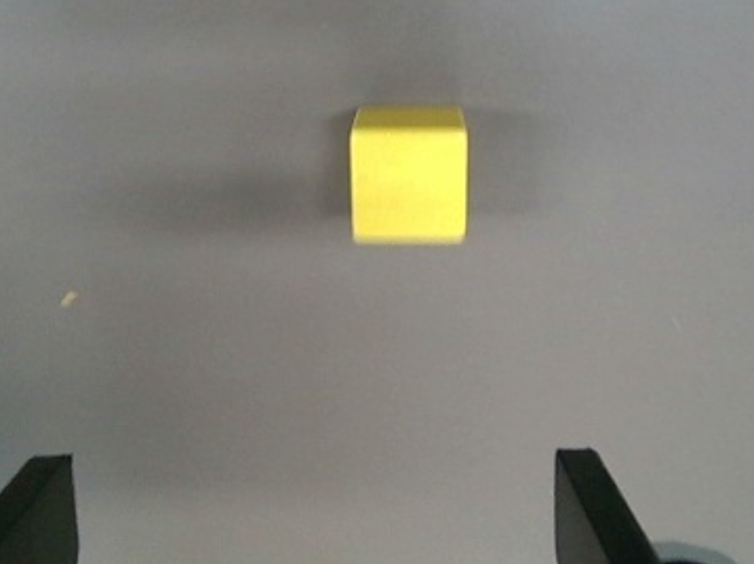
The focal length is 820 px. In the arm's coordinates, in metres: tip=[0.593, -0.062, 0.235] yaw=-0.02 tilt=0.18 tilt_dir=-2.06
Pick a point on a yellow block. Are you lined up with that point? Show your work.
Yellow block: at (409, 150)
Where the gripper would land: (375, 188)
Gap right in the picture ≈ 0.014 m
Gap up in the picture ≈ 0.016 m
Picture right, in the arm's axes = (cos(yaw), sin(yaw)) = (cos(-0.02), sin(-0.02)) = (1.000, -0.020)
Picture up, in the arm's axes = (-sin(yaw), cos(yaw)) = (0.020, 1.000)
Move = gap right · picture right + gap up · picture up = 0.014 · (1.000, -0.020) + 0.016 · (0.020, 1.000) = (0.014, 0.016) m
Goal = tip + move = (0.593, -0.062) + (0.014, 0.016) = (0.607, -0.046) m
Length of the move = √(0.014² + 0.016²) = 0.021 m
Lined up (within 0.02 m)? 0.021 ≥ 0.02, so no
